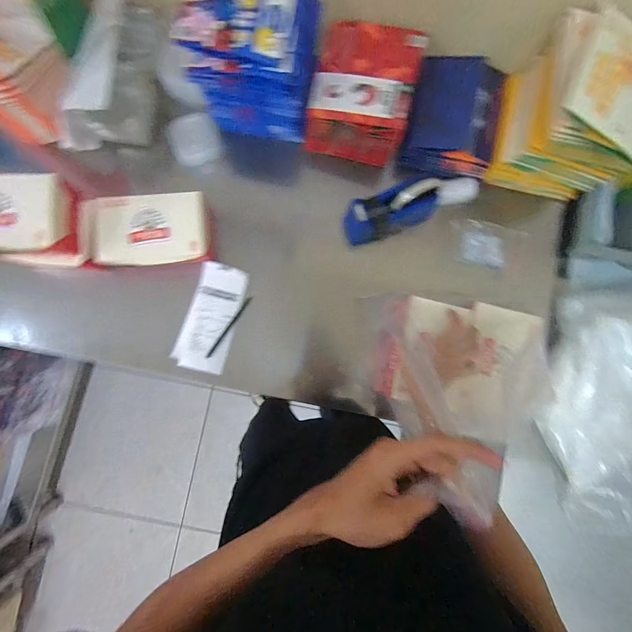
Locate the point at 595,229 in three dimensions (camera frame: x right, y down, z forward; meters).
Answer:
(0.518, -0.160, 0.580)

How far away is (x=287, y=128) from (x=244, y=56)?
0.139 metres

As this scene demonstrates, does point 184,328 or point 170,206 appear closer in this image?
point 170,206

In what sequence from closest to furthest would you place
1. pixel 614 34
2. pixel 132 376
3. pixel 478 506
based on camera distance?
1. pixel 478 506
2. pixel 614 34
3. pixel 132 376

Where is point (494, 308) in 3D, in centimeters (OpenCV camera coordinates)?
(30.5, -1.3, 53.6)

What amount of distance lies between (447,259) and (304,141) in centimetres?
35.9

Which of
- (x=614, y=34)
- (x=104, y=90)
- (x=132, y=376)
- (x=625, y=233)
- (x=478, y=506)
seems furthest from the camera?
(x=132, y=376)

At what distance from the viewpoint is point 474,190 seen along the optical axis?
0.582 m

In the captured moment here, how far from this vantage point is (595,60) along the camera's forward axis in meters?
0.409

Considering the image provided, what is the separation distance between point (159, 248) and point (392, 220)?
40.6 centimetres

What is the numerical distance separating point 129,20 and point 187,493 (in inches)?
59.95

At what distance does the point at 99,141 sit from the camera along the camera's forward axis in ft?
1.883

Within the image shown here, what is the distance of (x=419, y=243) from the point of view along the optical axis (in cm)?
63.8

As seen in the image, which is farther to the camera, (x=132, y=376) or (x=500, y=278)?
(x=132, y=376)

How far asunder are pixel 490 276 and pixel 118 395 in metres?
1.424

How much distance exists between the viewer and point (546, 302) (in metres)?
0.609

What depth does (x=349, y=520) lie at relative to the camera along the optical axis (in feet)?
0.810

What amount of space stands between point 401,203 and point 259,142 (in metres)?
0.327

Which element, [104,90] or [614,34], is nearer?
[614,34]

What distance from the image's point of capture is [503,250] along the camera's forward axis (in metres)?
0.577

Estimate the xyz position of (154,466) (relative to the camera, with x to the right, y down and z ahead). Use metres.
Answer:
(-0.676, 0.627, 1.307)

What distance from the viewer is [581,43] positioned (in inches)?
16.29

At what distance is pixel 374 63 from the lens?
1.715 ft
